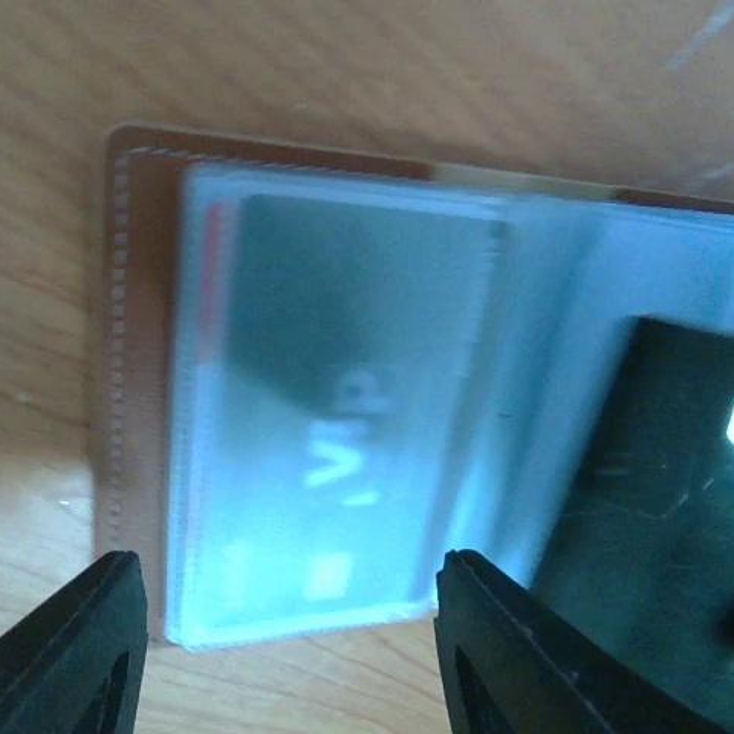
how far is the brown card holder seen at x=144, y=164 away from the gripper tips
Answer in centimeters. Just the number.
7
